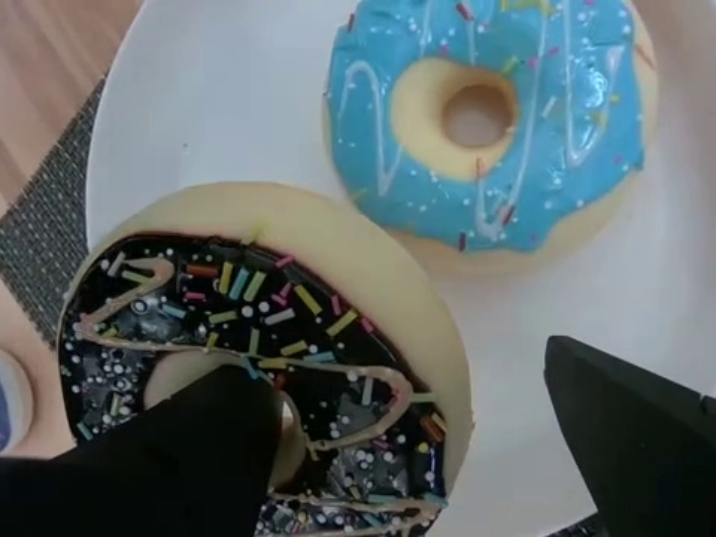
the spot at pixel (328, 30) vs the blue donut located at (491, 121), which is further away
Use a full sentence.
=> Between the spot at pixel (328, 30) and the blue donut located at (491, 121), the greater distance from the camera belongs to the spot at pixel (328, 30).
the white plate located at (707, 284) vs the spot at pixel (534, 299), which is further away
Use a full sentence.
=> Between the white plate located at (707, 284) and the spot at pixel (534, 299), the greater distance from the camera belongs to the spot at pixel (534, 299).
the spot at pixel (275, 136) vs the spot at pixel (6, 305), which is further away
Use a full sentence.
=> Between the spot at pixel (275, 136) and the spot at pixel (6, 305), the greater distance from the camera belongs to the spot at pixel (6, 305).
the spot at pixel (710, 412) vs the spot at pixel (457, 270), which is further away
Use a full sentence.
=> Between the spot at pixel (710, 412) and the spot at pixel (457, 270), the greater distance from the camera belongs to the spot at pixel (457, 270).
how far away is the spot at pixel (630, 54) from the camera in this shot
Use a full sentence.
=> Seen from the camera, the spot at pixel (630, 54) lies at a depth of 103 mm.
